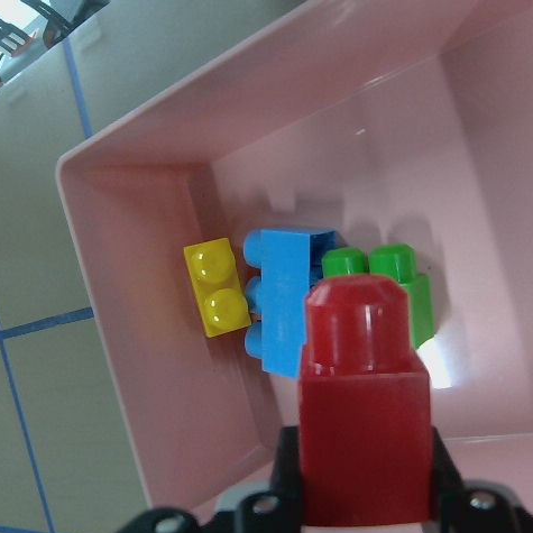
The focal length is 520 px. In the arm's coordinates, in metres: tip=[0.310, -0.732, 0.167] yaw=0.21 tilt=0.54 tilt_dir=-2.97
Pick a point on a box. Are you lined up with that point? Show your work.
Box: pixel (493, 135)
Going straight down, the gripper lands at: (490, 344)
Error right in the image ~ 0.002 m
Error up in the image ~ 0.117 m
Image right, in the arm's axes = (cos(yaw), sin(yaw)) = (cos(0.21), sin(0.21)) = (0.978, 0.208)
Image up, in the arm's axes = (-sin(yaw), cos(yaw)) = (-0.208, 0.978)
Move = error right * image right + error up * image up = 0.002 * (0.978, 0.208) + 0.117 * (-0.208, 0.978) = (-0.022, 0.115) m
Target = tip + move = (0.310, -0.732) + (-0.022, 0.115) = (0.288, -0.617) m
Length of the move = sqrt((-0.022)**2 + 0.115**2) = 0.117 m
Lined up (within 0.02 m)? 0.117 >= 0.02, so no
